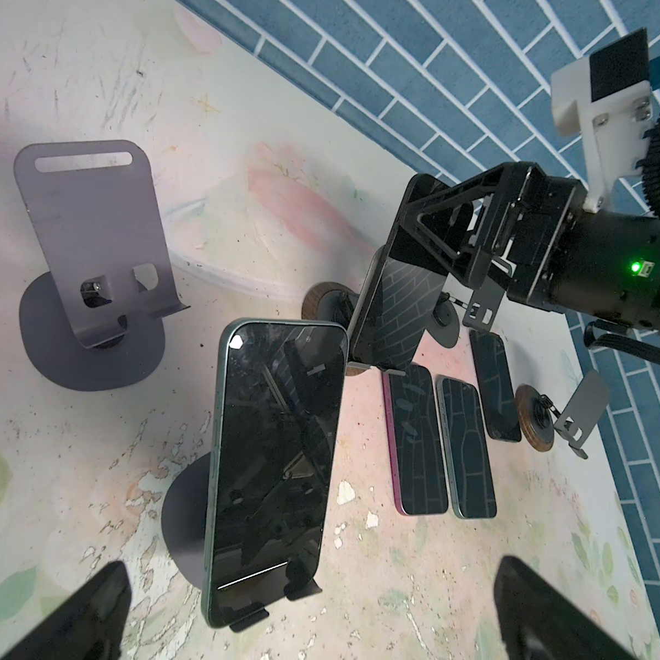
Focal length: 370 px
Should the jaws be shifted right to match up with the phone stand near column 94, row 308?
nope
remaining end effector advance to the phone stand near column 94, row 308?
approx. 123 millimetres
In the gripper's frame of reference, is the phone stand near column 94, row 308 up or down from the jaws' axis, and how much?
up 25 millimetres
